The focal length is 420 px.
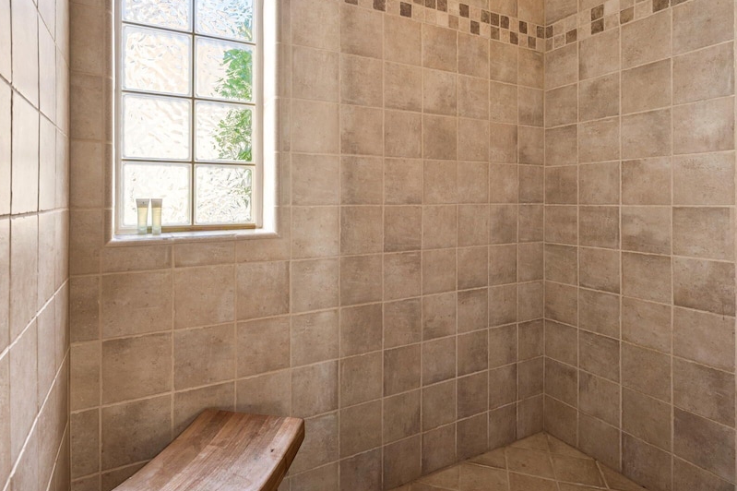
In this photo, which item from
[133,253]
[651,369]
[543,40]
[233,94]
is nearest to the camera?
[133,253]

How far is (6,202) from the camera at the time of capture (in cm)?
58

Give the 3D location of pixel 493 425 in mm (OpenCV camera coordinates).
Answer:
(616, 893, 2174)

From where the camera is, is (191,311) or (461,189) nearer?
(191,311)

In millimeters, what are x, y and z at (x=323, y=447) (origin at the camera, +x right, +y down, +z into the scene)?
(-182, 794, 1710)

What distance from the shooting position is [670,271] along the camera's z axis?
178 cm

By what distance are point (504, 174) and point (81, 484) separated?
2.06 metres

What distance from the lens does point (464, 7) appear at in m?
1.95

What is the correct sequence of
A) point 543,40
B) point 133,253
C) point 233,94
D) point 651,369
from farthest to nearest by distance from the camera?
point 543,40, point 651,369, point 233,94, point 133,253

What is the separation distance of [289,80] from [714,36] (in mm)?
1628

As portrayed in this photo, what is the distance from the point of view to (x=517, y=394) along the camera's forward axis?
2.24 meters

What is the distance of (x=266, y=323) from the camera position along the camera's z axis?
5.13 feet

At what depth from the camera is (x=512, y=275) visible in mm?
2183

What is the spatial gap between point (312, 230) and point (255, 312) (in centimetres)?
37

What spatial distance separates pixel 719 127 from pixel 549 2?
43.1 inches

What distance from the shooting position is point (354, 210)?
5.65 feet

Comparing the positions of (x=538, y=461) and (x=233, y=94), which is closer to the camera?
(x=233, y=94)

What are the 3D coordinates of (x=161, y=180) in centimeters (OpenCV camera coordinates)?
(-74, -23, 147)

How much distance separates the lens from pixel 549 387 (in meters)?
2.31

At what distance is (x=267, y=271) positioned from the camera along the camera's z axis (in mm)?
1555

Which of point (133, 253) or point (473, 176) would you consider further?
point (473, 176)

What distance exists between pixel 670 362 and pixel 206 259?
1883mm

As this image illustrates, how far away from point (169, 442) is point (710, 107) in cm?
231
